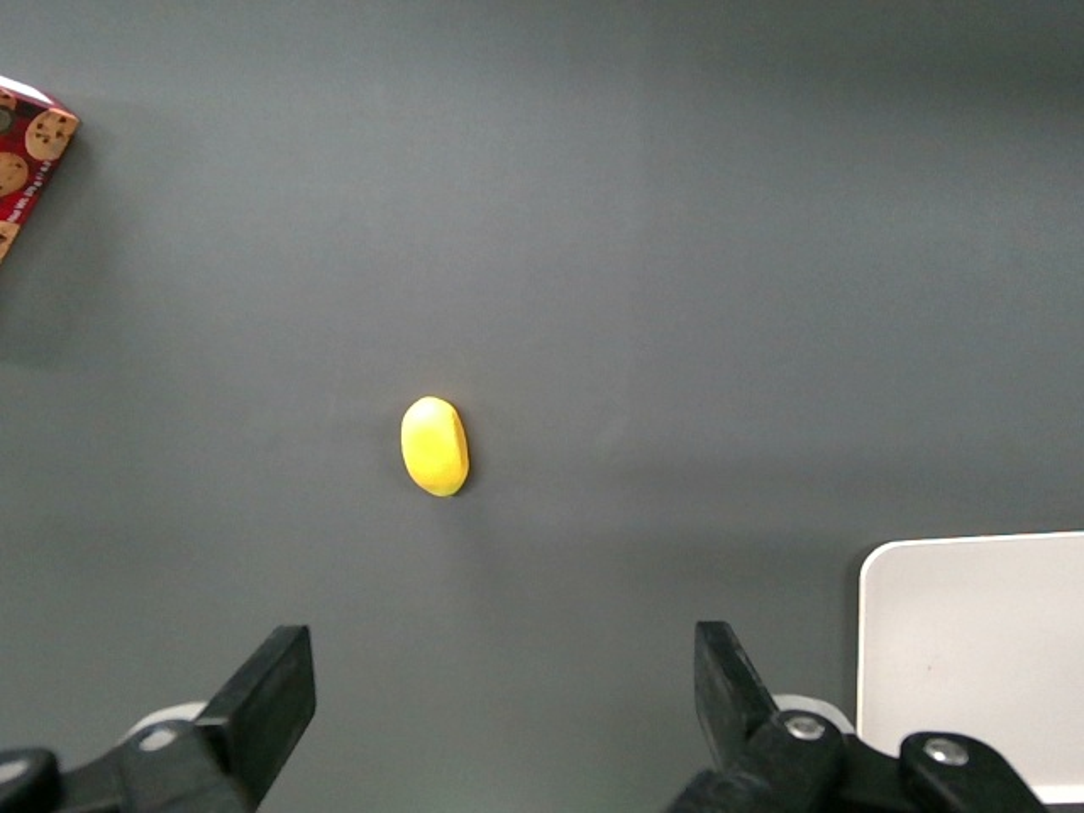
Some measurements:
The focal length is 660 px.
The lemon is approximately 0.055 m in width.
Between the red cookie box and the tray, the one that comes first in depth is the red cookie box.
End to end, the lemon spans about 0.082 m.
